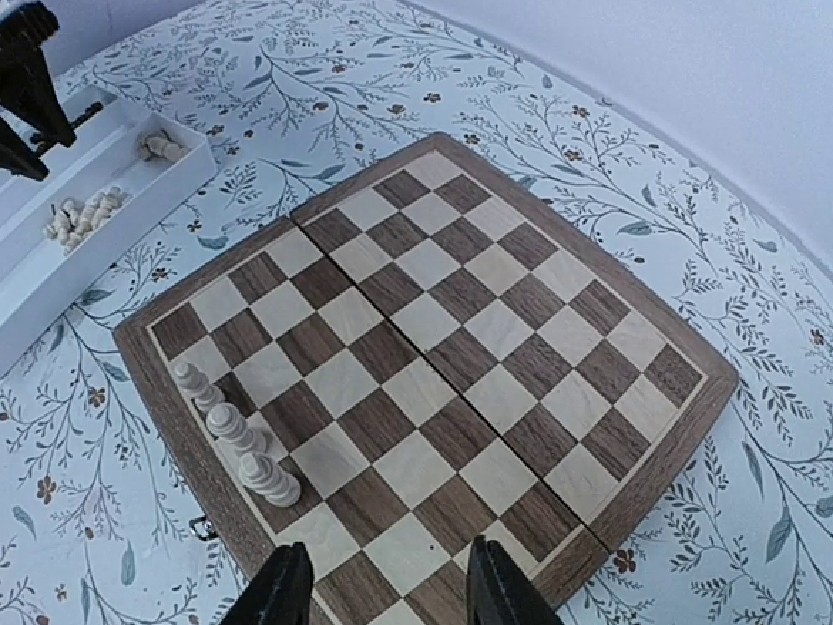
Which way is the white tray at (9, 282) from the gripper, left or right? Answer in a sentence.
In this image, the white tray sits on the gripper's left.
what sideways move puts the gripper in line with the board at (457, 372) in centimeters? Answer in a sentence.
The lateral offset of the board from the gripper fingertips is 4.1 centimetres to the right.
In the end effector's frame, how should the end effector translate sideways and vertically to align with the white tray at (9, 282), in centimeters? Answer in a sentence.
The sideways and vertical offset from the gripper's axis to the white tray at (9, 282) is 33.1 centimetres to the left and 3.4 centimetres down.
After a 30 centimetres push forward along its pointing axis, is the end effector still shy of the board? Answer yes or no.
no
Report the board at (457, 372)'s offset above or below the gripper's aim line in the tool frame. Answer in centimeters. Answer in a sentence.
The gripper's vertical error to the board at (457, 372), expressed in its own frame, is 4.9 centimetres down.
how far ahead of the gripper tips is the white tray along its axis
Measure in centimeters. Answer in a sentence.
Along the gripper's pointing direction, the white tray lies ahead of the fingertips by 26.6 centimetres.
